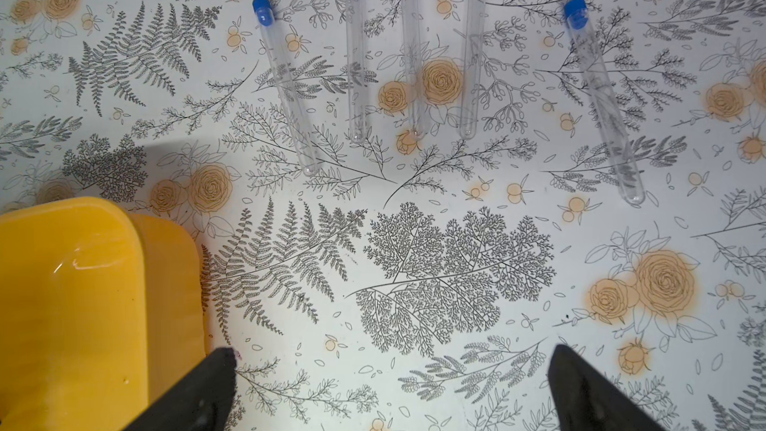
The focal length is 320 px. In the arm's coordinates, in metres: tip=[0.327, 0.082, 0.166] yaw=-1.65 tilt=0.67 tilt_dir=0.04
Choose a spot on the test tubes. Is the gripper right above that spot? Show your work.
Test tubes: pixel (412, 48)
Going straight down, the gripper lands at: (408, 296)
Gap right in the picture ≈ 0.006 m
Gap up in the picture ≈ 0.193 m
Picture right, in the arm's axes = (cos(yaw), sin(yaw)) = (cos(-1.65), sin(-1.65)) = (-0.079, -0.997)
Picture up, in the arm's axes = (-sin(yaw), cos(yaw)) = (0.997, -0.079)
Move = gap right × picture right + gap up × picture up = 0.006 × (-0.079, -0.997) + 0.193 × (0.997, -0.079) = (0.192, -0.021) m
Target = tip + move = (0.327, 0.082) + (0.192, -0.021) = (0.519, 0.061) m
Length of the move = √(0.192² + (-0.021)²) = 0.193 m
Lined up (within 0.02 m)? 0.193 ≥ 0.02, so no
